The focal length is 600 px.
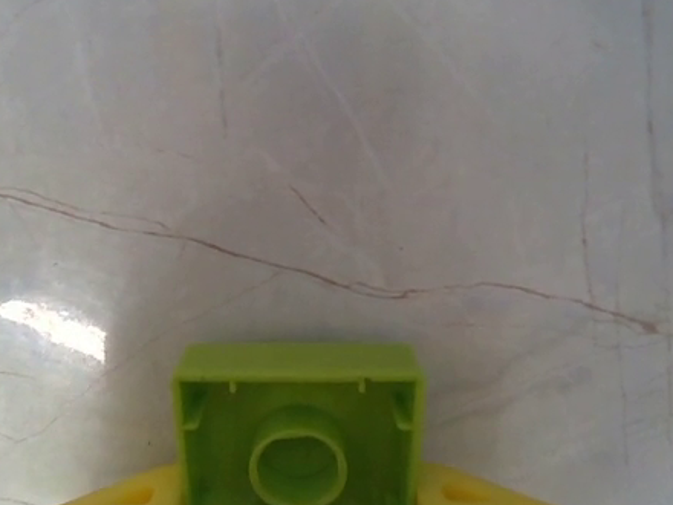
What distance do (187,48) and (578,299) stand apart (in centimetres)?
6.4

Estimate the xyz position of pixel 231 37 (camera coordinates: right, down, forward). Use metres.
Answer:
(-0.013, -0.027, 0.075)

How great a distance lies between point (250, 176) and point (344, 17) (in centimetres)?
2.3

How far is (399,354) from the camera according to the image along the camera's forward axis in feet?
0.269

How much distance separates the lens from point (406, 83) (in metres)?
0.078

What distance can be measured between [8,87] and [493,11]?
62 millimetres

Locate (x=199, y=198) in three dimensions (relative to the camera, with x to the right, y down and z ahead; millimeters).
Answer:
(-19, -7, 81)

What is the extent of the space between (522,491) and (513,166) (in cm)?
5.2

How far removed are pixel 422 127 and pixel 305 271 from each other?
25mm

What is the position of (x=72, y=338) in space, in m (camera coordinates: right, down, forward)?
(-0.039, 0.013, 0.085)

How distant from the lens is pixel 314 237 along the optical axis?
0.083 metres

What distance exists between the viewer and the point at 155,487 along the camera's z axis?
7.9 cm

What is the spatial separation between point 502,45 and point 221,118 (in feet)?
0.121

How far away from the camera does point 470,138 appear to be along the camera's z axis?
3.17 inches

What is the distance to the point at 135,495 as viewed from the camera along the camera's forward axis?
0.078m

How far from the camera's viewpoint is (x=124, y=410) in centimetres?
8.9

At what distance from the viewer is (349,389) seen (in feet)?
0.268

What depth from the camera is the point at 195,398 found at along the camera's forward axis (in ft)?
0.262
